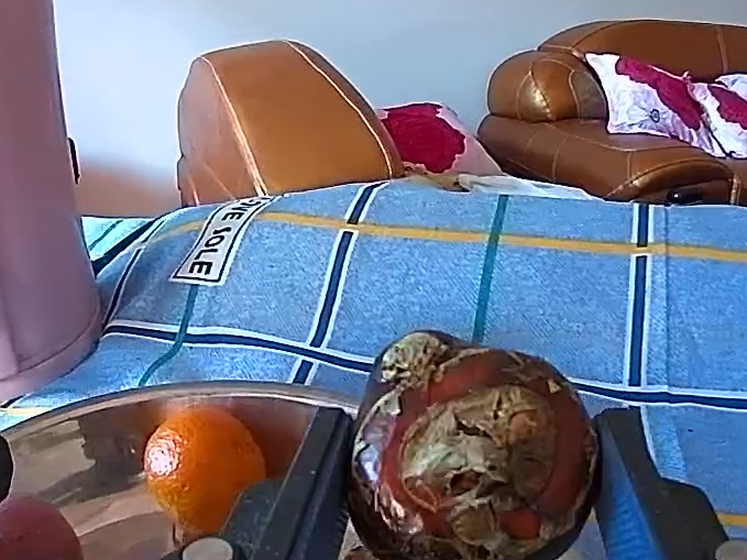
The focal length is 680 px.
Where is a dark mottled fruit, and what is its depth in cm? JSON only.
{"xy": [473, 473], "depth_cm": 9.6}
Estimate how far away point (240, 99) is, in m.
1.225
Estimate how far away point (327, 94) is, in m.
1.273
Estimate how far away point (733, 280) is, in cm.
32.3
